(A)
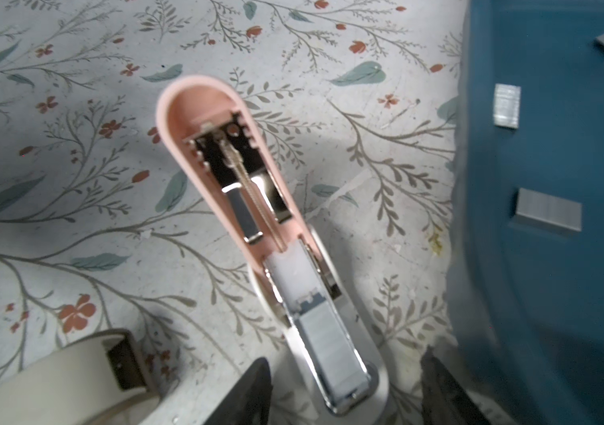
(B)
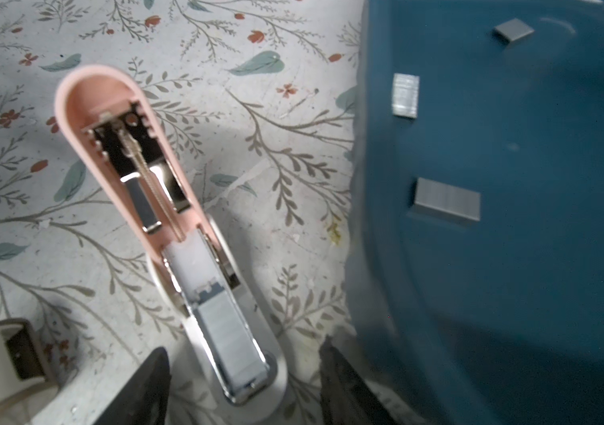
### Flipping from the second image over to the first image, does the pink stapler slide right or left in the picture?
Right

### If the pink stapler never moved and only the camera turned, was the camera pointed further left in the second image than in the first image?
No

